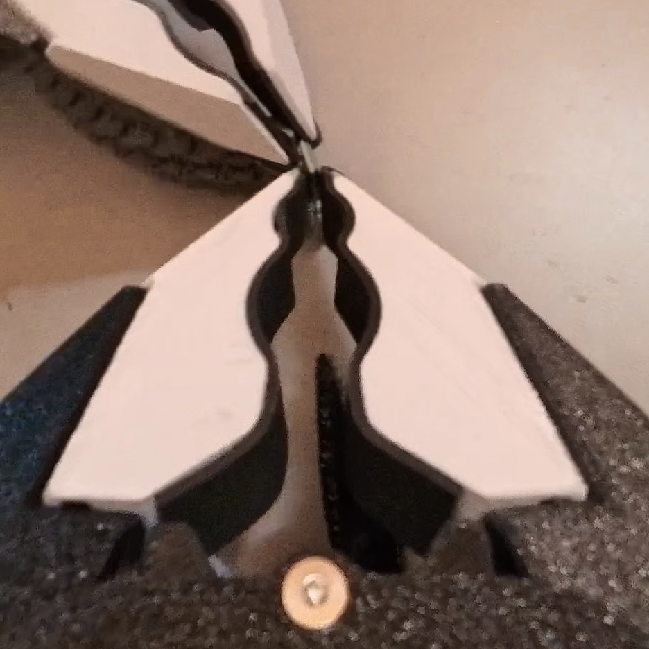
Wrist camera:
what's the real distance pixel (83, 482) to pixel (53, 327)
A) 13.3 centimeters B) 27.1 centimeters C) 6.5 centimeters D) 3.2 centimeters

A

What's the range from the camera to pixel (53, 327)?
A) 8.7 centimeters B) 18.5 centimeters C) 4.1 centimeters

B

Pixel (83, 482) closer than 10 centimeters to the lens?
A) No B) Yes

B

